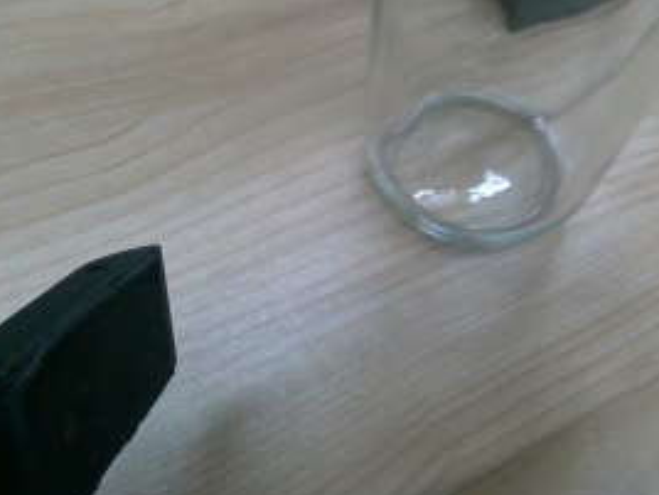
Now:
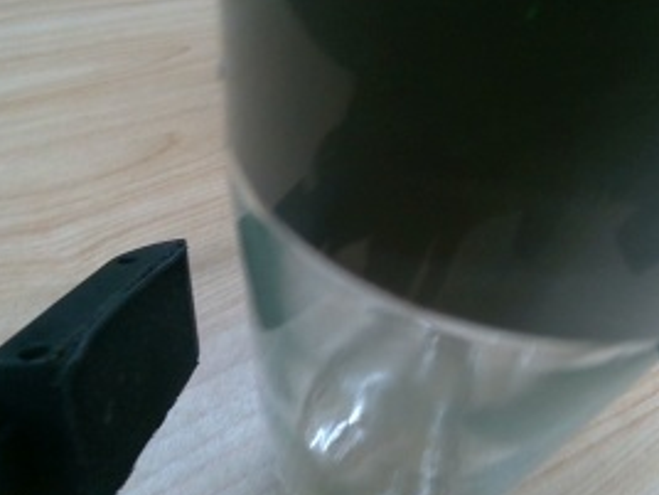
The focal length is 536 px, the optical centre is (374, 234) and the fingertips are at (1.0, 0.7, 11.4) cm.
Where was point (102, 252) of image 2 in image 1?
[186, 6]
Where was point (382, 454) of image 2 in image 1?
[470, 182]
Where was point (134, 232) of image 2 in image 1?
out of view
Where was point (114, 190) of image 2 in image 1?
out of view
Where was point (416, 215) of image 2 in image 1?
out of view
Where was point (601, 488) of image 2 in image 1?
out of view
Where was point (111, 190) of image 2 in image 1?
out of view
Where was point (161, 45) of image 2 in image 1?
out of view
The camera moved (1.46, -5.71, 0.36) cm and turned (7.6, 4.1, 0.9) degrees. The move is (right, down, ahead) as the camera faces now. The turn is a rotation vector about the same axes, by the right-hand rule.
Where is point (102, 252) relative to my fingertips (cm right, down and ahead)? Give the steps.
In image 1: (186, 6)
Lens distortion: small
Without the rotation = (186, 6) rotated by (-7.6, -4.1, -0.9) degrees = (149, 84)
Shift in y = 84 - 252 = -168 px
Pixels from centre = 84 - 234 = -150 px
Depth = (focal length * move down - pixels from centre * move ahead) / shift = (536 * (-5.71) - (-150) * 0.36) / (-168) = (-3060.56 - (-54)) / (-168) = -3006.56 / (-168) = 17.9 cm
Right of the camera = (x - centre x) * depth / focal length = (102 - 374) * 17.9 / 536 = -9.1 cm
Down from the camera = (y - centre y) * depth / focal length = (252 - 234) * 17.9 / 536 = 0.6 cm
Offset = (right, down, depth) - fingertips = (-9.1, 0.6, 17.9) - (1.0, 0.7, 11.4) = (-10.1, -0.1, 6.5) cm
Between the fingers? no
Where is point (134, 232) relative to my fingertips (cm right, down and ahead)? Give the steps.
In image 1: out of view, so can't triangulate
Estimated depth: about 18.3 cm
Right of the camera = (x - centre x) * depth / focal length = (134 - 374) * 18.3 / 536 = -8.2 cm
Down from the camera = (y - centre y) * depth / focal length = (232 - 234) * 18.3 / 536 = -0.1 cm
Offset = (right, down, depth) - fingertips = (-8.2, -0.1, 18.3) - (1.0, 0.7, 11.4) = (-9.2, -0.8, 6.9) cm
Between the fingers? no
